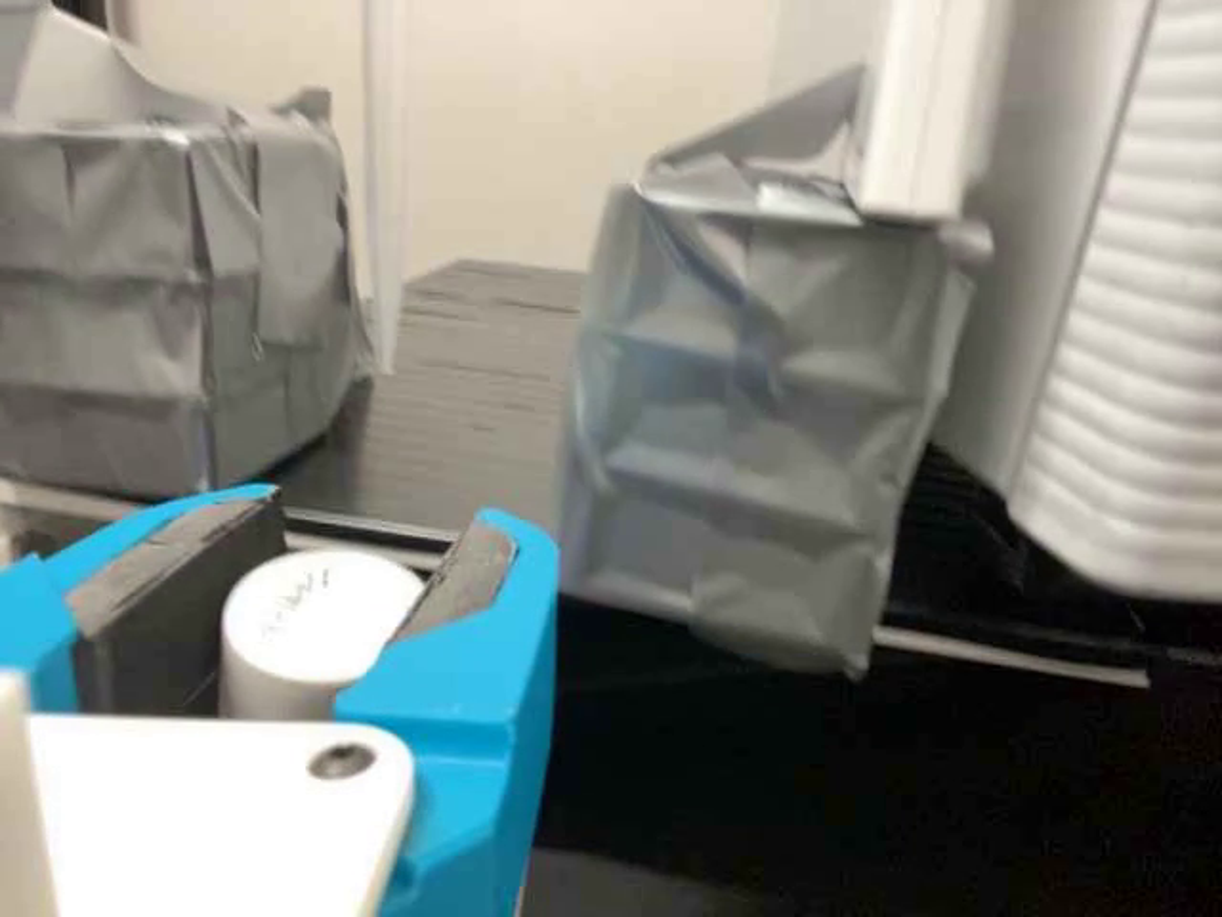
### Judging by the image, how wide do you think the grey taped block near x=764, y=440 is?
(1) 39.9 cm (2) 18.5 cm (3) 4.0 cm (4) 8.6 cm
4

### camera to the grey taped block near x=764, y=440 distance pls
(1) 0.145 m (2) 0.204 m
2

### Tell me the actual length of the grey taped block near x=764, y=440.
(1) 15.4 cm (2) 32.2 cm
1

